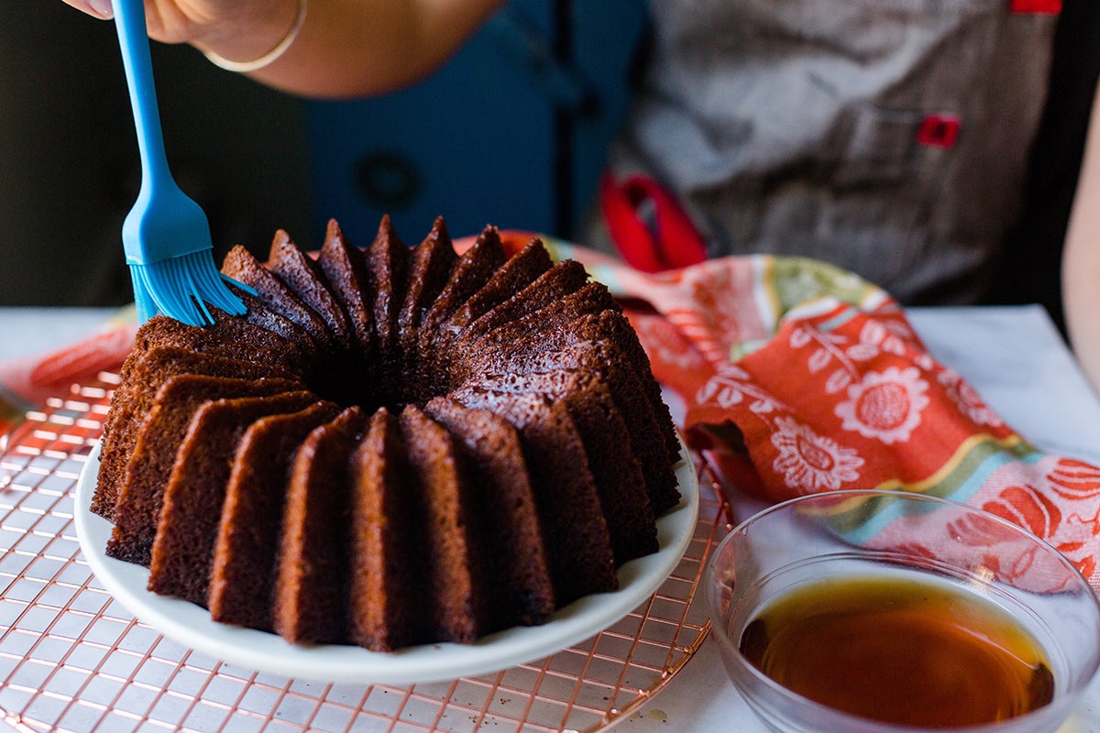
(1) Say whether the glazed bundt cake at (391, 442) is located less than 41 inches from the camera that shot this. (Y/N)
Solution: Y.
(2) Check whether the white ceramic plate at (405, 660) lies at a greater depth than the brush bristles at (183, 289). (Y/N)
Solution: N.
(3) How far apart are the glazed bundt cake at (391, 442) and the brush bristles at (183, 289) in real space, point to point, in inches? Number only.
Solution: 6.0
(4) depth from camera for point (775, 454)
[inches] Number only.
Solution: 29.8
(5) How far is point (885, 368) from where the picture was taken, in inches? Number only.
Solution: 32.7
(6) How far off is point (182, 256) from whoever took this picture, in inches? Number only.
Solution: 27.6
(7) Work out how far the white ceramic plate at (405, 660) is from point (373, 300). [inches] Number only.
Solution: 8.9
